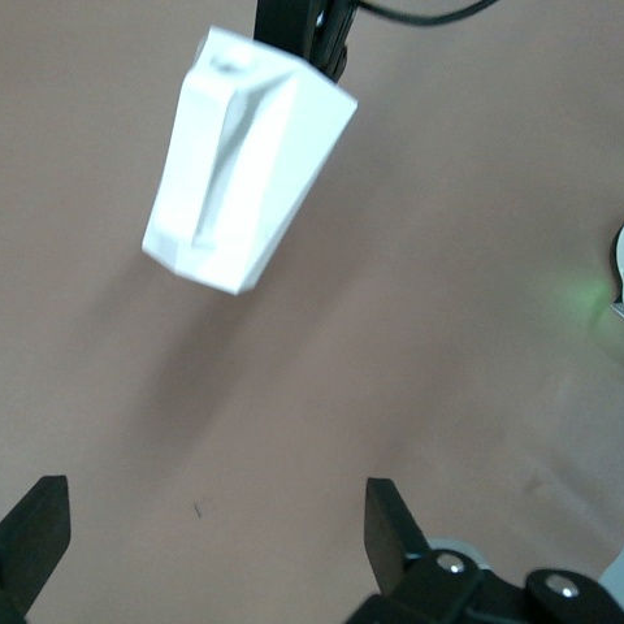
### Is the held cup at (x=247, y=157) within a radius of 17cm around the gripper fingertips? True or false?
false

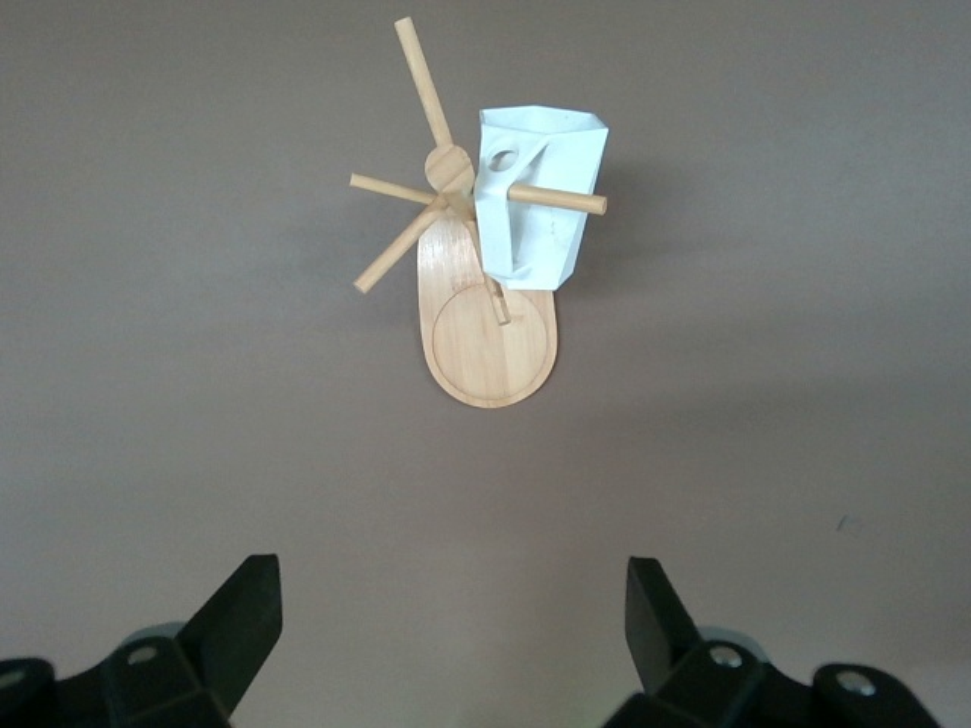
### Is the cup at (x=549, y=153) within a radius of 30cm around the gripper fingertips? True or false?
true

